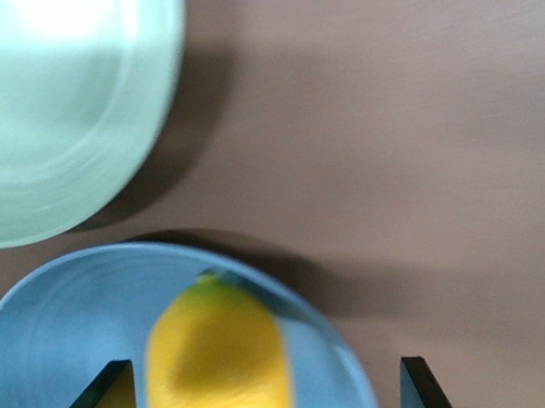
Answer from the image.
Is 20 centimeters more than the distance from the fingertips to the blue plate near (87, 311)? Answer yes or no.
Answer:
Yes.
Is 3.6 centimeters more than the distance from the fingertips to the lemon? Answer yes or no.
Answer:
Yes.
